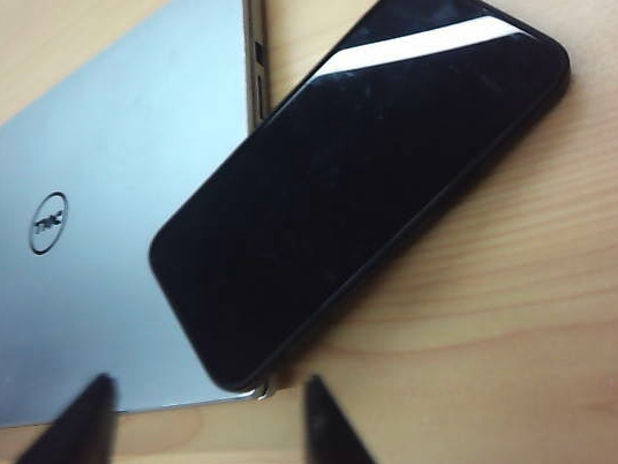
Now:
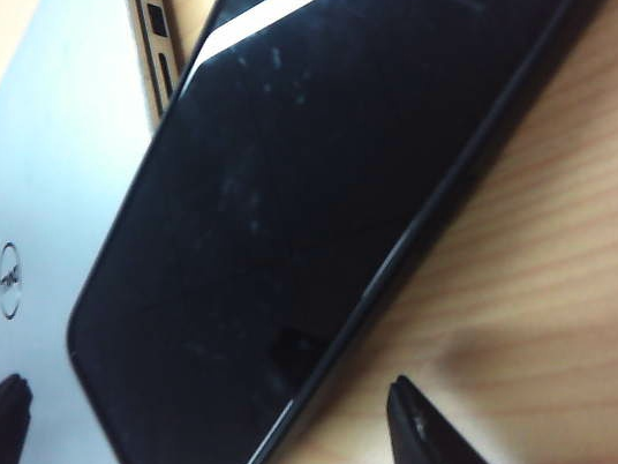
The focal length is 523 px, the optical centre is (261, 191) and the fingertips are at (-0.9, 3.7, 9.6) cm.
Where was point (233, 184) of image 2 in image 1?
[320, 160]
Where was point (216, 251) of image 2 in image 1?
[299, 197]
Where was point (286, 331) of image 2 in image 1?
[343, 247]
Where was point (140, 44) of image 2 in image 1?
[248, 65]
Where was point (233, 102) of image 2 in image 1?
[332, 112]
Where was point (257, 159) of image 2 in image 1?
[343, 147]
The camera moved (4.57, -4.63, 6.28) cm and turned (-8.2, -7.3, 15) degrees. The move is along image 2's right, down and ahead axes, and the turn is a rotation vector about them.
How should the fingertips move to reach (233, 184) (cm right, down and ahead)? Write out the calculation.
Match in image 1: (320, 160)
Lens distortion: small
Corrected for the turn = (320, 160) rotated by (8.2, 7.3, -15) degrees = (370, 59)
Parallax in x = 370 - 233 = 137 px
Pixels from centre = 370 - 261 = 109 px
Depth = (focal length · move right - pixels from centre · move ahead) / parallax = (523 · 4.57 - 109 · 6.28) / 137 = (2390.11 - 684.52) / 137 = 1705.59 / 137 = 12.4 cm
Right of the camera = (x - centre x) · depth / focal length = (233 - 261) · 12.4 / 523 = -0.7 cm
Down from the camera = (y - centre y) · depth / focal length = (184 - 191) · 12.4 / 523 = -0.2 cm
Offset = (right, down, depth) - fingertips = (-0.7, -0.2, 12.4) - (-0.9, 3.7, 9.6) = (0.2, -3.9, 2.8) cm
Between the fingers? no
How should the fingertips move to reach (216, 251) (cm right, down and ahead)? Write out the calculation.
Match in image 1: (299, 197)
Lens distortion: small
Corrected for the turn = (299, 197) rotated by (8.2, 7.3, -15) degrees = (357, 103)
Parallax in y = 103 - 251 = -148 px
Pixels from centre = 103 - 191 = -88 px
Depth = (focal length · move down - pixels from centre · move ahead) / parallax = (523 · (-4.63) - (-88) · 6.28) / (-148) = (-2421.49 - (-552.64)) / (-148) = -1868.85 / (-148) = 12.6 cm
Right of the camera = (x - centre x) · depth / focal length = (216 - 261) · 12.6 / 523 = -1.1 cm
Down from the camera = (y - centre y) · depth / focal length = (251 - 191) · 12.6 / 523 = 1.4 cm
Offset = (right, down, depth) - fingertips = (-1.1, 1.4, 12.6) - (-0.9, 3.7, 9.6) = (-0.2, -2.3, 3.0) cm
Between the fingers? no
